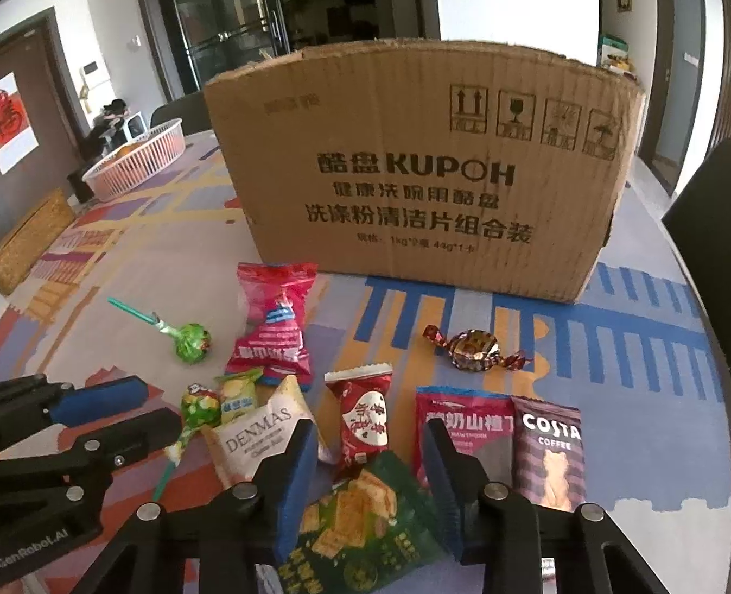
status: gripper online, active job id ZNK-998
Who is nearer to the camera, the green lollipop at (196, 406) or the dark green cracker packet at (359, 528)?
=> the dark green cracker packet
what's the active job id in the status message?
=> the active job id is ZNK-998.
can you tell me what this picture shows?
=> a black gripper reaches over a table with a colourful patterned cloth, where assorted small snacks and sweets, including two lollipops, sit in front of a big cardboard box.
Is the pink packet at (275, 322) less than 120 millimeters from the camera? Return a boolean.
=> false
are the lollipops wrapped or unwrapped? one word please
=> wrapped
